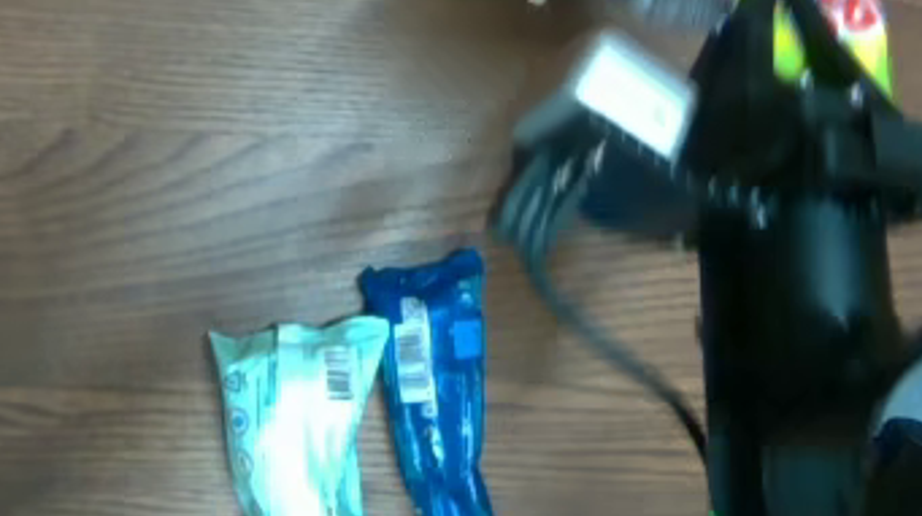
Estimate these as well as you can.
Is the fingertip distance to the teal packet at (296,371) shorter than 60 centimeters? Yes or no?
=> Yes
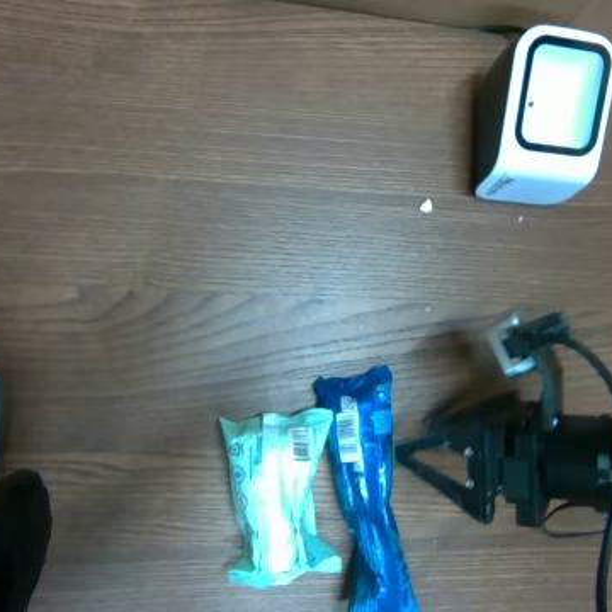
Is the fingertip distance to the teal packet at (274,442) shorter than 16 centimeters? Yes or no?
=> No
